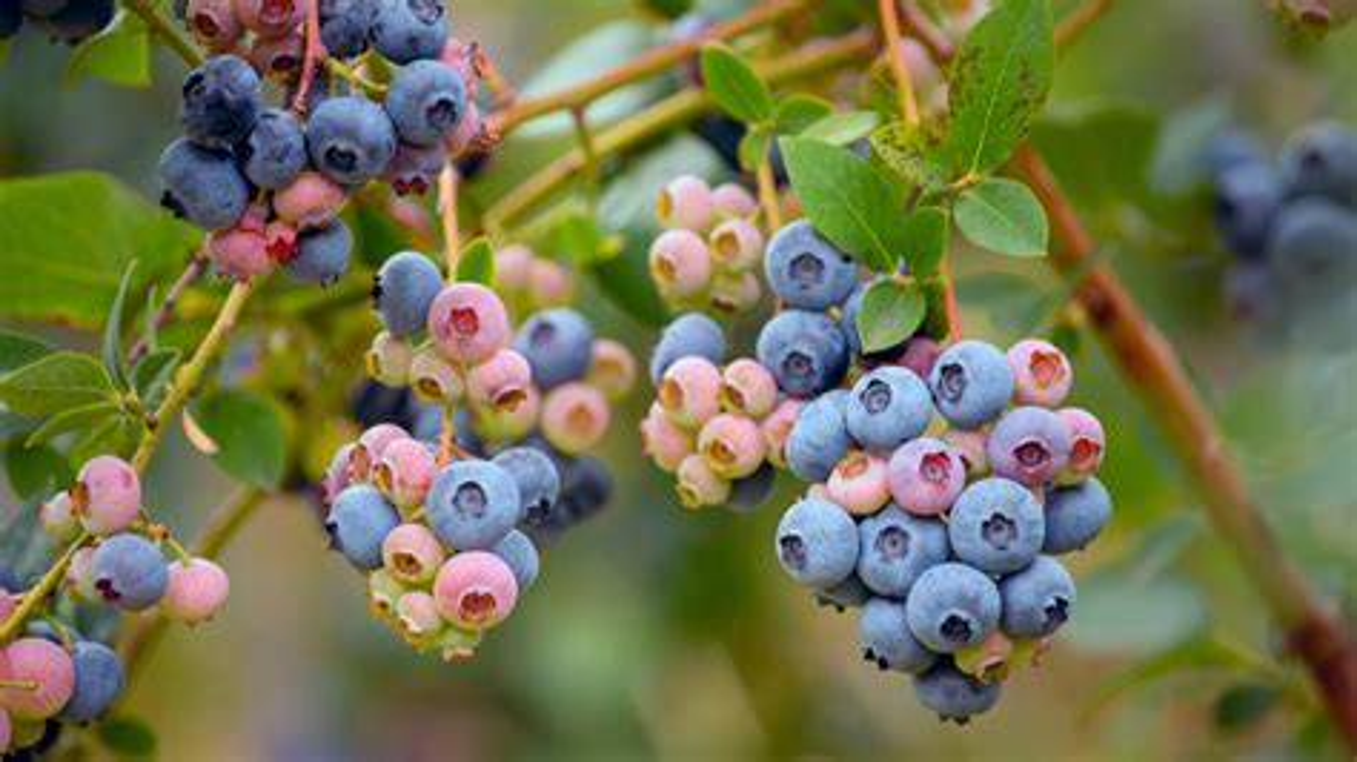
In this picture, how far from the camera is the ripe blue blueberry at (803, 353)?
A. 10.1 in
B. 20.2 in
B
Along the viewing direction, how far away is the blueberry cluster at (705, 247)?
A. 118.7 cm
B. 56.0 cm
B
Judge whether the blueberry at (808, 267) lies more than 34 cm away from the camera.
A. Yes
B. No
A
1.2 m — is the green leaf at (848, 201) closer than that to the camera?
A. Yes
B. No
A
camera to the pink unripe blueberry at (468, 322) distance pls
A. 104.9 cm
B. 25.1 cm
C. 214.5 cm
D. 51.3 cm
D
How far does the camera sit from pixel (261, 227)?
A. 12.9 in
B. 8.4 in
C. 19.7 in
C
